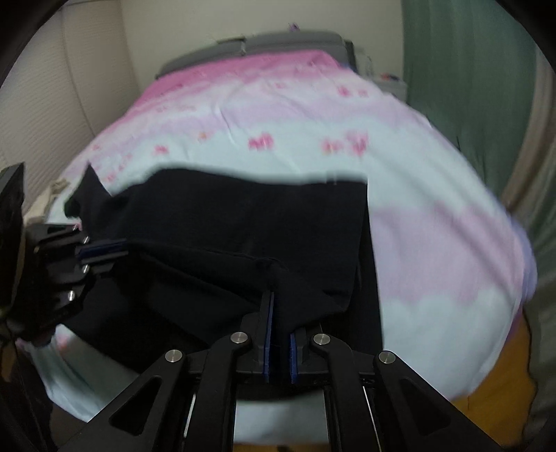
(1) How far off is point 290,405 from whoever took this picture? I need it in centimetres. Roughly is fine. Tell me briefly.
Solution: Close to 17 centimeters.
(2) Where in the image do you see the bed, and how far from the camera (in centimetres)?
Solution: 434,243, 22 centimeters
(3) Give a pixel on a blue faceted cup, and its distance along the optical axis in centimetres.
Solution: This photo doesn't show any blue faceted cup.
